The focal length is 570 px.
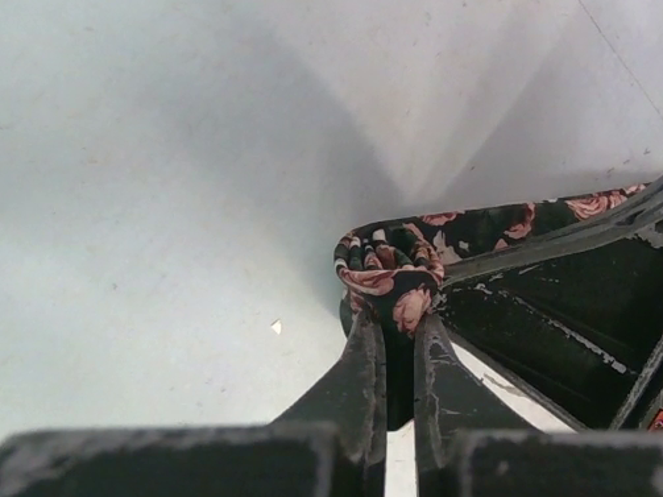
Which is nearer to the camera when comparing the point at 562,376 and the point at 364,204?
the point at 562,376

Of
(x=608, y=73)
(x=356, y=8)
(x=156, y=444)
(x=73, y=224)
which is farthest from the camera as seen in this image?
(x=608, y=73)

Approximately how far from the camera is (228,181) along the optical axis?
0.585ft

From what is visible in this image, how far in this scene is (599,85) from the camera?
0.233m

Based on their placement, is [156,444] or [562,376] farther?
[562,376]

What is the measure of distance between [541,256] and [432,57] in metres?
0.084

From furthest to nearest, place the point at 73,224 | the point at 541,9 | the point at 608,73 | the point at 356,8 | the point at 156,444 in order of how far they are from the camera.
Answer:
the point at 608,73 > the point at 541,9 > the point at 356,8 > the point at 73,224 > the point at 156,444

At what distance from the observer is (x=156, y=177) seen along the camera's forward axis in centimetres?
17.0

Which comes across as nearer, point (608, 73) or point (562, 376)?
point (562, 376)

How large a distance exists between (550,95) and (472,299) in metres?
0.102

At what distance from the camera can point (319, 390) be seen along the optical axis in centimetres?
9.2

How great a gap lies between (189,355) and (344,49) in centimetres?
10.9

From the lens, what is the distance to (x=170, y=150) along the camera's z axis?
0.170 metres

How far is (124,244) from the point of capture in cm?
17.0

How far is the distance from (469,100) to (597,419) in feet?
0.396

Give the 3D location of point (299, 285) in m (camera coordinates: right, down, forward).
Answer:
(-0.010, 0.012, 0.194)

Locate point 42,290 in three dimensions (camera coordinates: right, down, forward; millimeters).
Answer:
(-76, 11, 164)

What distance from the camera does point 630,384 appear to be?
14.9cm

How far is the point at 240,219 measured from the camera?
0.596 feet

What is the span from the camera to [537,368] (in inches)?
6.64

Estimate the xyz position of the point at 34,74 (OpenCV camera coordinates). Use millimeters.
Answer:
(-73, -44, 154)

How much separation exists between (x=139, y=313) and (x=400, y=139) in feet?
0.332
